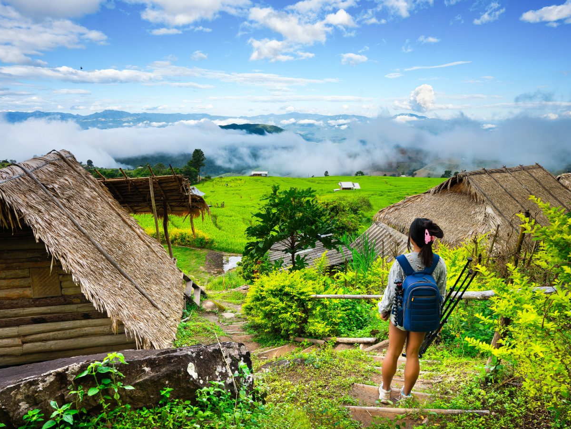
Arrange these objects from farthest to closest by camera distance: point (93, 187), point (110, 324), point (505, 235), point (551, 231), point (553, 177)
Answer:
point (553, 177)
point (505, 235)
point (93, 187)
point (110, 324)
point (551, 231)

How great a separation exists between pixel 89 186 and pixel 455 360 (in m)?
6.60

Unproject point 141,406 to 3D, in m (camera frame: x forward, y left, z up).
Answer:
(2.55, 0.91, -1.22)

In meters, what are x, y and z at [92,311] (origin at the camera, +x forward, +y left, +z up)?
(5.36, 2.57, -1.28)

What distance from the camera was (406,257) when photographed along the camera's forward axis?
295cm

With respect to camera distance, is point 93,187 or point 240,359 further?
point 93,187

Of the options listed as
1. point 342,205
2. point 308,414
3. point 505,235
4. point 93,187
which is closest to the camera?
point 308,414

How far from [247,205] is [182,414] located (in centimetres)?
3257

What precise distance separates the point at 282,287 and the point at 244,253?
171 centimetres

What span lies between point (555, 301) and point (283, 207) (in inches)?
202

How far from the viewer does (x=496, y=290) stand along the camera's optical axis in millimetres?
2684

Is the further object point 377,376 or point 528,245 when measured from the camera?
point 528,245

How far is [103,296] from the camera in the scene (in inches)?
193

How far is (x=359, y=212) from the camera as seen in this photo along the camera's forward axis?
2345 centimetres

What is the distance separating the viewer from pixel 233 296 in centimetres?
1117

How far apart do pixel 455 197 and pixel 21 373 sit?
47.4ft

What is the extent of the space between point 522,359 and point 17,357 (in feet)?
18.6

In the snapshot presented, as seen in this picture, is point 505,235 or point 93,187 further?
point 505,235

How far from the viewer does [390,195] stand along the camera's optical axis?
3766 centimetres

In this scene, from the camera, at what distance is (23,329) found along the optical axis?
5108 mm

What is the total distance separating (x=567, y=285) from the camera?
2.32 m

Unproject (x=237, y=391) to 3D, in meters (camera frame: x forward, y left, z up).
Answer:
(2.81, 0.34, -1.24)

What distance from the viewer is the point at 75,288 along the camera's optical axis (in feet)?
17.3
